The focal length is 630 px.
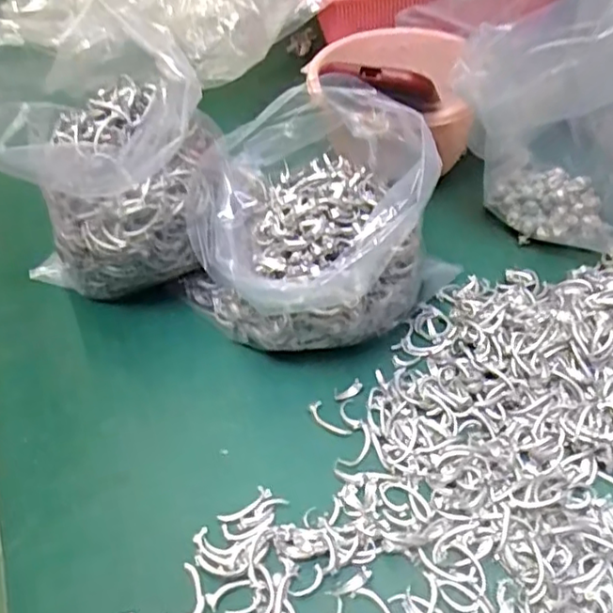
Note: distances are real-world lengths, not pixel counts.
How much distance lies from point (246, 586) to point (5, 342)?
24.0 centimetres

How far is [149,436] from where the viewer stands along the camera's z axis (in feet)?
1.26

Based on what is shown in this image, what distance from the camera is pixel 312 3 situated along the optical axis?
0.60 meters

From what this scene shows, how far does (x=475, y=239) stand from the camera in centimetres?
48.2

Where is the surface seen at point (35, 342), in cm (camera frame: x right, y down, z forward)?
(-18.7, 2.5, 43.1)

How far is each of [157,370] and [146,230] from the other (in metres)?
0.09

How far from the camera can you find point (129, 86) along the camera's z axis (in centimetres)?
37.7

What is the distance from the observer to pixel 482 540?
1.053 feet

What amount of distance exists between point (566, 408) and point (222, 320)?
0.748 feet

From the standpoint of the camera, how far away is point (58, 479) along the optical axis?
37.0cm

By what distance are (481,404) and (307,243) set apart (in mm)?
140

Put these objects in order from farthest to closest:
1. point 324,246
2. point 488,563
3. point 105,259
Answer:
point 105,259, point 324,246, point 488,563

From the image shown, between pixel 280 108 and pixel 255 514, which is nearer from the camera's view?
pixel 255 514

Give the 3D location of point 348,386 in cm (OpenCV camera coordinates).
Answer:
(2.6, 5.0, 39.3)

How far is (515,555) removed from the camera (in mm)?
315

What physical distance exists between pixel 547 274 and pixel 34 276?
38.4cm

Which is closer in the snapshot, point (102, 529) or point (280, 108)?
point (102, 529)

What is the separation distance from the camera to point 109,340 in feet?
1.41

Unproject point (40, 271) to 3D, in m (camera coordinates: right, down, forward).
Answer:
(-0.202, -0.027, 0.477)

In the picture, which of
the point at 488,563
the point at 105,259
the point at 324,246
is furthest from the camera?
the point at 105,259

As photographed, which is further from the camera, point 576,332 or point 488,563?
point 576,332

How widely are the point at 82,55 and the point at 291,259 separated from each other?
364 mm

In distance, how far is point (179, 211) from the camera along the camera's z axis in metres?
0.39
